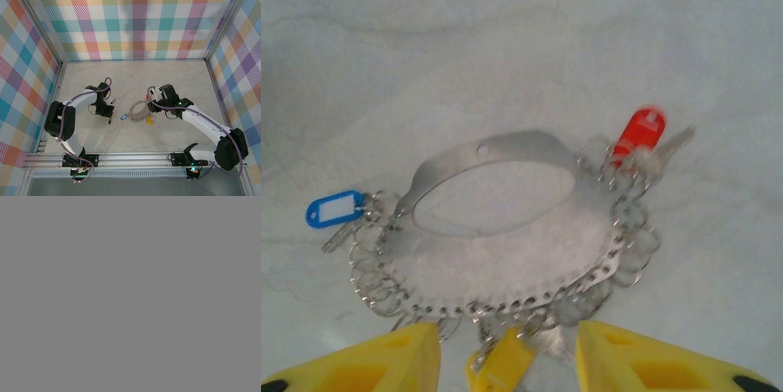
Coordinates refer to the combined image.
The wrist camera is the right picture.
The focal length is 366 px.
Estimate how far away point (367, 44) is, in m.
0.301
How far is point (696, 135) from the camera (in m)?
0.234
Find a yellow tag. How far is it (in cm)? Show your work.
Pixel: (503, 363)
Edges: (487, 355), (521, 379)
Size in the image = √((521 − 487)² + (379 − 355)²) = 42 px
True size ≈ 2.3 cm
Distance from the camera = focal length × true size / size in the image = 366 × 2.3 / 42 = 20.0 cm
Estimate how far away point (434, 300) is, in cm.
23.8
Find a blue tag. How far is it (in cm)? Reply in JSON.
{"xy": [335, 208], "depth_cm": 26.7}
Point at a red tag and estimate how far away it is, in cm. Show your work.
Pixel: (639, 130)
Edges: (625, 130), (654, 147)
Size in the image = √((654 − 625)² + (147 − 130)²) = 34 px
True size ≈ 2.2 cm
Distance from the camera = focal length × true size / size in the image = 366 × 2.2 / 34 = 23.7 cm
